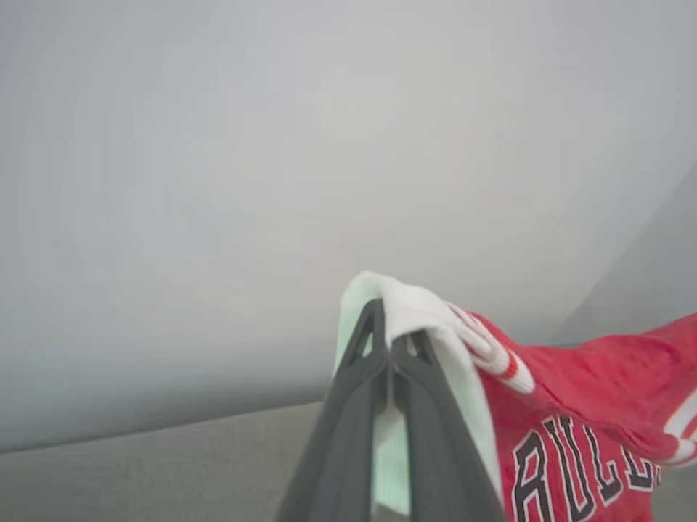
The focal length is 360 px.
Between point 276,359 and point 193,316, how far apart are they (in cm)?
12.0

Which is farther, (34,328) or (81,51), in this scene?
(34,328)

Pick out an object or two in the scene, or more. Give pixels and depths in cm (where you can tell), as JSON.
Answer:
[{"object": "plain pale wall", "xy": [292, 181], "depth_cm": 31.7}, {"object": "garment", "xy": [584, 391]}]

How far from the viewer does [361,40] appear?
0.838 ft

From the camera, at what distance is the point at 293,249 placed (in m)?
0.362

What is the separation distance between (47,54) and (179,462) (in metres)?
0.276

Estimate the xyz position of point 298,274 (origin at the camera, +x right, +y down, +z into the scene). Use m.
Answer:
(-0.051, 0.014, 0.383)

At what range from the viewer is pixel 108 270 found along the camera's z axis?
32.9 centimetres

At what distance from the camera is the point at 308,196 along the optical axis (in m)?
0.330

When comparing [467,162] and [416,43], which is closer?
[416,43]

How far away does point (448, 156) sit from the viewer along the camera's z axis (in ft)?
1.105

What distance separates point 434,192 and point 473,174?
45 mm

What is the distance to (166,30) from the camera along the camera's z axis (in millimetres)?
230

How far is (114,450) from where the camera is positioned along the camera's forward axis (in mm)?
263

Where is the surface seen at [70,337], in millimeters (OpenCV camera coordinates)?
(-260, 73, 359)

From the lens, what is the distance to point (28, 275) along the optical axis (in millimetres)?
313

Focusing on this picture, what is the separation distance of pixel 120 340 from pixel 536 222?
0.489 meters

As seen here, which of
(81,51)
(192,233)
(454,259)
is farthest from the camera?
(454,259)
